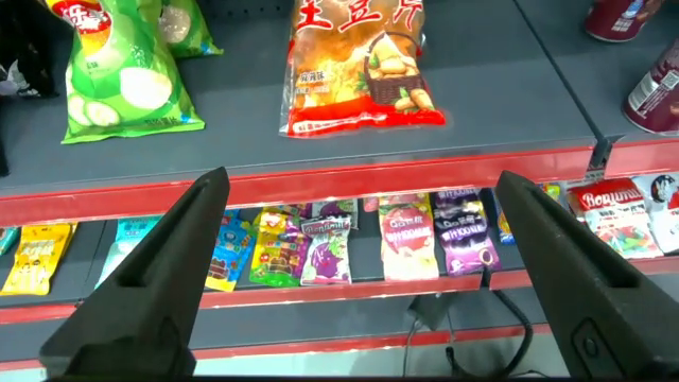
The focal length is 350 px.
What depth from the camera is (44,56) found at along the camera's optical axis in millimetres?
502

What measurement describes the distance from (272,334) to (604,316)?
107.9cm

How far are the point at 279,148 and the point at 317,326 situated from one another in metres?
0.791

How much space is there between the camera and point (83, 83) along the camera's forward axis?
1.237ft

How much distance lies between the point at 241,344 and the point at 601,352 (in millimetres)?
1105

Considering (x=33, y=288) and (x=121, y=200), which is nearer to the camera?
(x=121, y=200)

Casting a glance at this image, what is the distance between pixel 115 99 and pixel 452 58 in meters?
0.405

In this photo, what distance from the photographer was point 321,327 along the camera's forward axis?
3.441ft

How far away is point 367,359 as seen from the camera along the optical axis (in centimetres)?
105.6

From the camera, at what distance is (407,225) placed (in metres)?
0.743

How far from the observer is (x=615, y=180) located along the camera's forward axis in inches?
29.64

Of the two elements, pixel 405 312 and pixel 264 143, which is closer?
pixel 264 143

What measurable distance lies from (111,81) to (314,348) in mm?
911

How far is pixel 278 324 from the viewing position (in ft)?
3.483

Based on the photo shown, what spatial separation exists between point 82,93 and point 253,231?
452 millimetres

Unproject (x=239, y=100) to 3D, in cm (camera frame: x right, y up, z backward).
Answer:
(-12.4, 12.5, -44.1)

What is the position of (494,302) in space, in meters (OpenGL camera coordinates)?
(0.485, -0.319, -1.069)

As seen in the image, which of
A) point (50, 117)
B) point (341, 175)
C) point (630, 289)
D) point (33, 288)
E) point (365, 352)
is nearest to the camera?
point (630, 289)

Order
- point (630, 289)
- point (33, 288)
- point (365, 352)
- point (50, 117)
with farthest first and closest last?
1. point (365, 352)
2. point (33, 288)
3. point (50, 117)
4. point (630, 289)

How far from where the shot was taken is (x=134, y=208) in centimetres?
40.4

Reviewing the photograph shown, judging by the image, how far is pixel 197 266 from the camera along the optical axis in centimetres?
9.9

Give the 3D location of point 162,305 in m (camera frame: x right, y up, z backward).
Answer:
(-0.039, -0.023, -0.077)

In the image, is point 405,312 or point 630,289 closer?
point 630,289
